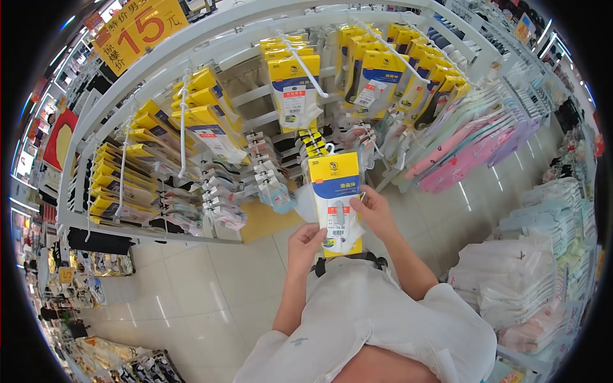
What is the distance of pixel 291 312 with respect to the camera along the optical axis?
0.40 m

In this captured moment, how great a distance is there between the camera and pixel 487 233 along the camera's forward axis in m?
1.63

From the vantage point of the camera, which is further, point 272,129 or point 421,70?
point 272,129

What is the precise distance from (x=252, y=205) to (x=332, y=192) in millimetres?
1367

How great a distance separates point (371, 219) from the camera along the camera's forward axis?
37.1 cm

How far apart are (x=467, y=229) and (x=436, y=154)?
1.31 meters

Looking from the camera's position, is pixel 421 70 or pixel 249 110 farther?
pixel 249 110

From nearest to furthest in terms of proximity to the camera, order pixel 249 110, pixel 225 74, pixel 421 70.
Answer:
pixel 421 70 → pixel 225 74 → pixel 249 110

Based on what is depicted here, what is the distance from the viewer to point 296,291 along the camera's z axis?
1.321 ft

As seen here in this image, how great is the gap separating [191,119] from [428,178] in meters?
1.05

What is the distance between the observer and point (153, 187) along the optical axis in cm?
49.5

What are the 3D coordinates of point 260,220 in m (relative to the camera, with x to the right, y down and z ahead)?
(-0.422, 0.182, 1.602)

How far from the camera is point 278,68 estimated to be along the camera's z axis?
11.41 inches

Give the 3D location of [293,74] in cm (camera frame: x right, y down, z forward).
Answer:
(-3.3, -22.9, 30.7)

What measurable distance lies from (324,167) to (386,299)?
265 mm

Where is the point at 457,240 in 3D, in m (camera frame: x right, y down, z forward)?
(1.401, 0.404, 1.459)

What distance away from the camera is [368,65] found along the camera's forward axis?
0.32 m

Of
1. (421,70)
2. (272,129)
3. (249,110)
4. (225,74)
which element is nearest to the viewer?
(421,70)

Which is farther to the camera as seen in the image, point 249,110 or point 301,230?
point 249,110

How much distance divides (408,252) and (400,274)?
56 millimetres

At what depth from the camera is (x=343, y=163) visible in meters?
0.35

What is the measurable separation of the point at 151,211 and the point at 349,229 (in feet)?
1.96

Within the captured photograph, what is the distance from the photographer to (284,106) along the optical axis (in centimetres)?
39.9
